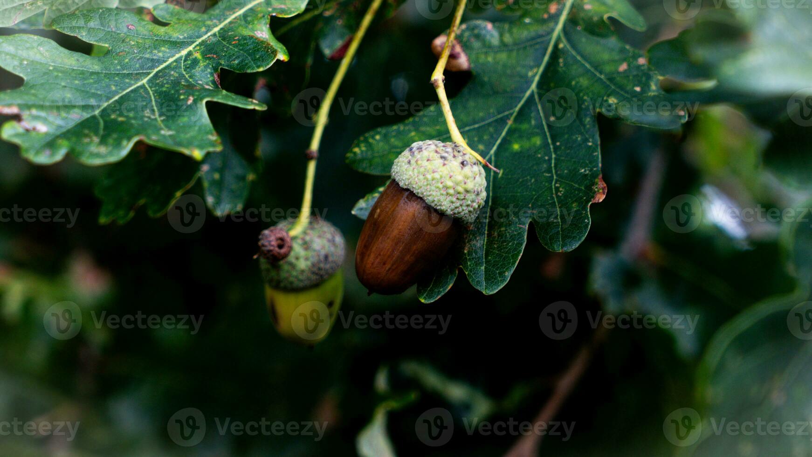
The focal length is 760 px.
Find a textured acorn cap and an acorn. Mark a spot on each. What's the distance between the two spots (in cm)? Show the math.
Textured acorn cap: pixel (443, 178), depth ≈ 13.7 cm
Acorn: pixel (419, 215), depth ≈ 13.8 cm
Gap in the image plane ≈ 0.8 cm
Depth gap = 13.8 − 13.7 = 0.1 cm
Distance = √(gap in the image plane² + depth gap²) = √(0.8² + 0.1²) = 0.8 cm
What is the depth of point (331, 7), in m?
0.170
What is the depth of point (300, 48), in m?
0.170
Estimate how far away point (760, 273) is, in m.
0.208
